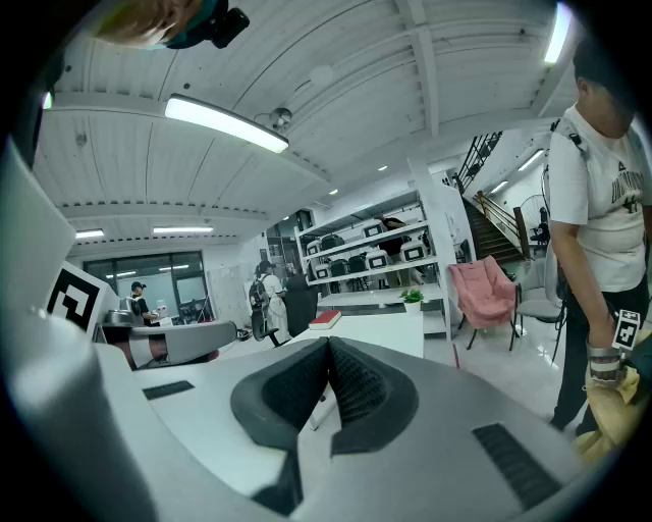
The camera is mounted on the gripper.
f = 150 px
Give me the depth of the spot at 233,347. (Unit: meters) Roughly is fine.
2.91
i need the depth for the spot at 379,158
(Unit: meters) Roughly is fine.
2.26
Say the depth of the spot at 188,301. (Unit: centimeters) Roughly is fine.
346
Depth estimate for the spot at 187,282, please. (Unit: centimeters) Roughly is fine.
356
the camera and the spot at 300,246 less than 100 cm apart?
no
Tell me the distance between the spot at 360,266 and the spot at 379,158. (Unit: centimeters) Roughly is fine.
188
